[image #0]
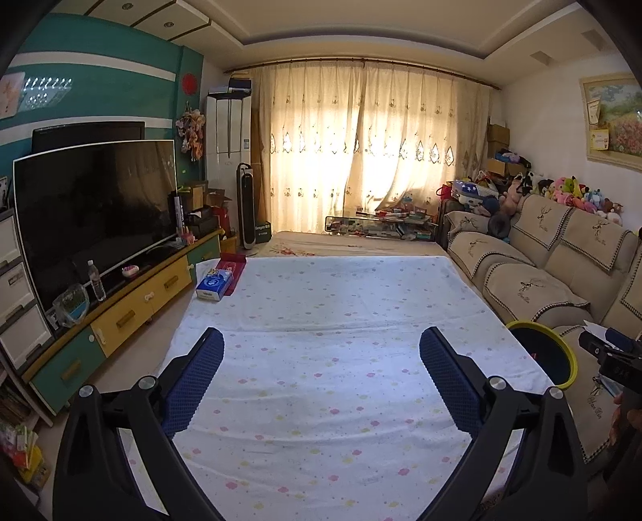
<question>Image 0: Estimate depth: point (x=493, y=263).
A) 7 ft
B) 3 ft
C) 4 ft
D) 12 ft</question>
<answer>C</answer>
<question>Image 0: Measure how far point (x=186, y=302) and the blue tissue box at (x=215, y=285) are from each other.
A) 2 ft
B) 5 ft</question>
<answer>B</answer>
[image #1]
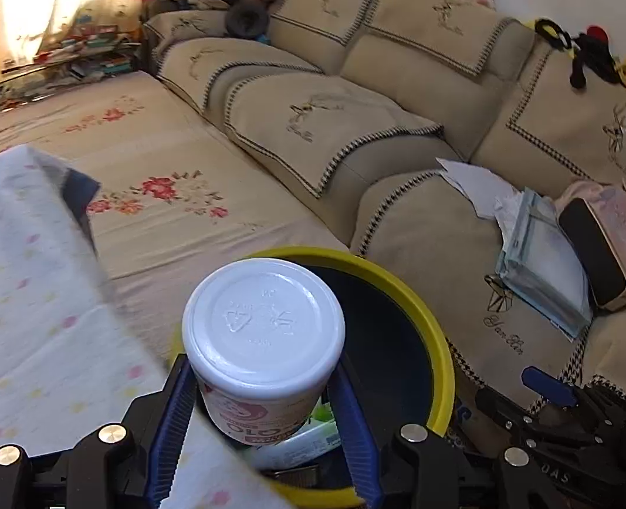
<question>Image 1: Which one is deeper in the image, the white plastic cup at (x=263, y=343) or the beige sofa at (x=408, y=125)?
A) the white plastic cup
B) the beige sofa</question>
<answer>B</answer>
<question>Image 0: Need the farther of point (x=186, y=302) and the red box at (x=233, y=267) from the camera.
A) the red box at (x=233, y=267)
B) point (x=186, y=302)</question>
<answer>B</answer>
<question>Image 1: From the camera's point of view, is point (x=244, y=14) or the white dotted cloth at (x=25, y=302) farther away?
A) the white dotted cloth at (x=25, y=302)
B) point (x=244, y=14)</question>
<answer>B</answer>
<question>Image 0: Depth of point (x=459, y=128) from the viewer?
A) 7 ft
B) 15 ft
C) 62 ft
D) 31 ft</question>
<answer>A</answer>
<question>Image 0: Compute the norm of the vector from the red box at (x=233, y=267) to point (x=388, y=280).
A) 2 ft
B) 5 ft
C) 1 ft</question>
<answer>C</answer>
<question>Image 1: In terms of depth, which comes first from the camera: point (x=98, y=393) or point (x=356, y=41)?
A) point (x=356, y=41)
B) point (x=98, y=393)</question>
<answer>B</answer>
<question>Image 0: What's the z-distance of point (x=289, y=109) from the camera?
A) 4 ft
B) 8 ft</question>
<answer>B</answer>
